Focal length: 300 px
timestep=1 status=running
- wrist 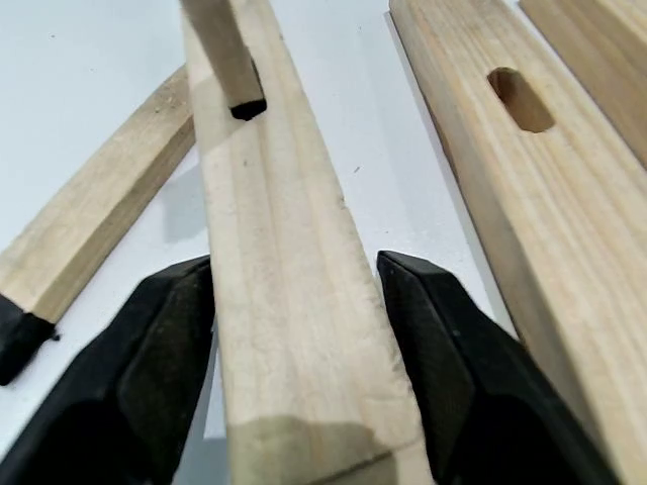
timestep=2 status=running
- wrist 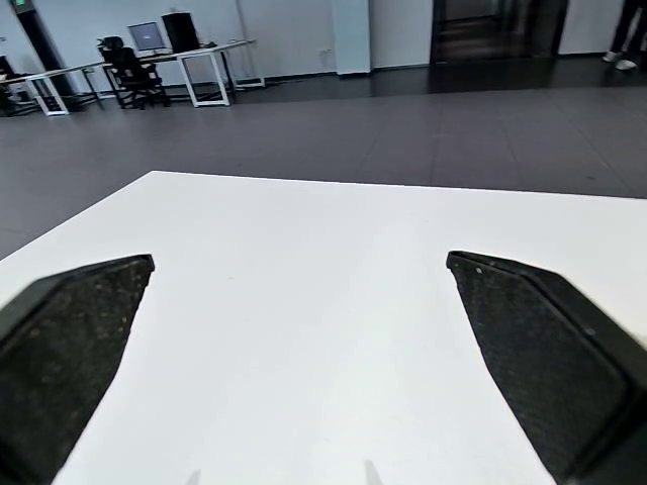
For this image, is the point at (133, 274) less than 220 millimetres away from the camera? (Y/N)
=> Y.
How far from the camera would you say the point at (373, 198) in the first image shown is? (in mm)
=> 116 millimetres.
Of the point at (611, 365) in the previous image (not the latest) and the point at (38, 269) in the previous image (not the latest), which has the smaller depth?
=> The point at (611, 365) in the previous image (not the latest).
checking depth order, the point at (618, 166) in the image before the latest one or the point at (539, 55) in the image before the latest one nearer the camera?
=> The point at (618, 166) in the image before the latest one.
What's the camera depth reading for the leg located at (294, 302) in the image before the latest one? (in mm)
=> 74 millimetres.
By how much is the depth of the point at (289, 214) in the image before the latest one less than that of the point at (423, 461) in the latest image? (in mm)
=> 88 millimetres.
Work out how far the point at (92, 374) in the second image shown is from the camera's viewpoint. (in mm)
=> 72 millimetres.
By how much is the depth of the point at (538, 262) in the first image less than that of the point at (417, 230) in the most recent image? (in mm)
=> 270 millimetres.
